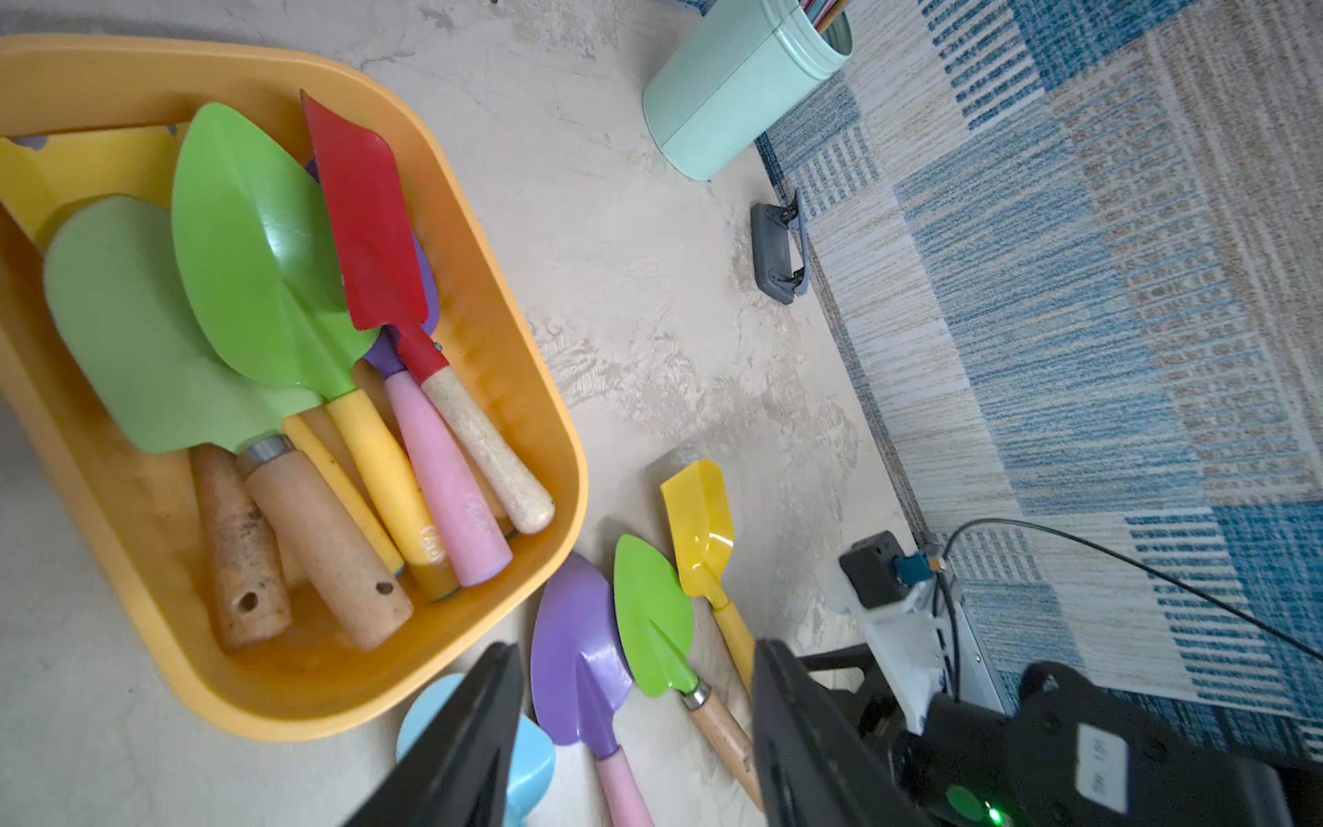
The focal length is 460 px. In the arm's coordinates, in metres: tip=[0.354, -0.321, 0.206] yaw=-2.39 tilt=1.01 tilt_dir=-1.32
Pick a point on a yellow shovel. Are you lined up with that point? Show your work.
Yellow shovel: pixel (697, 522)
Going straight down, the gripper lands at: (451, 629)
Offset right in the image ≈ 0.176 m
Offset up in the image ≈ 0.058 m
Image right, in the arm's axes = (cos(yaw), sin(yaw)) = (cos(-2.39), sin(-2.39)) = (-0.731, -0.683)
Image up, in the arm's axes = (-sin(yaw), cos(yaw)) = (0.683, -0.731)
Move = offset right × image right + offset up × image up = 0.176 × (-0.731, -0.683) + 0.058 × (0.683, -0.731) = (-0.089, -0.163) m
Target = tip + move = (0.354, -0.321) + (-0.089, -0.163) = (0.265, -0.484) m
Distance to move = √((-0.089)² + (-0.163)²) = 0.186 m
Lined up (within 0.02 m)? 0.186 ≥ 0.02, so no
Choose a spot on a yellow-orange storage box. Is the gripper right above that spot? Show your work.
Yellow-orange storage box: pixel (300, 697)
Going straight down, the gripper lands at: (451, 629)
Offset right in the image ≈ -0.045 m
Offset up in the image ≈ -0.019 m
Image right, in the arm's axes = (cos(yaw), sin(yaw)) = (cos(-2.39), sin(-2.39)) = (-0.731, -0.683)
Image up, in the arm's axes = (-sin(yaw), cos(yaw)) = (0.683, -0.731)
Move = offset right × image right + offset up × image up = -0.045 × (-0.731, -0.683) + (-0.019) × (0.683, -0.731) = (0.020, 0.045) m
Target = tip + move = (0.354, -0.321) + (0.020, 0.045) = (0.374, -0.276) m
Distance to move = √(0.020² + 0.045²) = 0.049 m
Lined up (within 0.02 m)? 0.049 ≥ 0.02, so no
